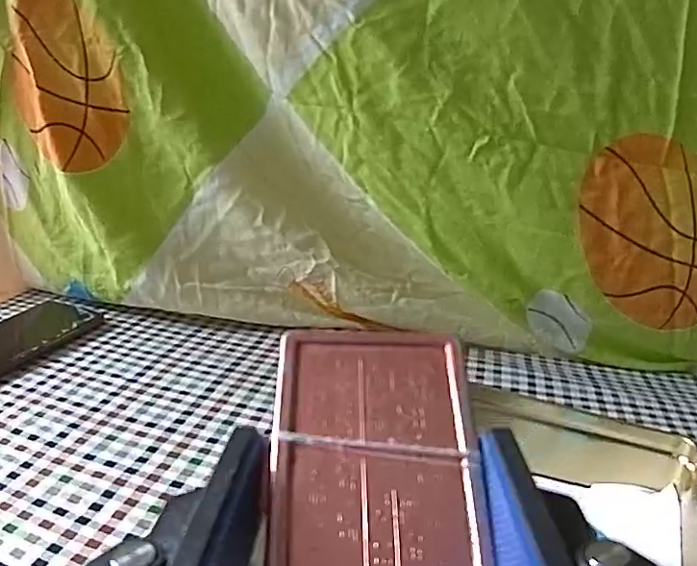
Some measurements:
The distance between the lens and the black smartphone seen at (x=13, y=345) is 16 inches.
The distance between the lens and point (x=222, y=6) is 17 inches.
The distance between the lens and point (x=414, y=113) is 17 inches.
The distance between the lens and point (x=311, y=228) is 19 inches.
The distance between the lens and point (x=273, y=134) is 18 inches.
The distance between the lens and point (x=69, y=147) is 18 inches.
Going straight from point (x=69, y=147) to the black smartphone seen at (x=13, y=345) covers 7 inches.
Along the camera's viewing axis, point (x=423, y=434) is 5 inches out.
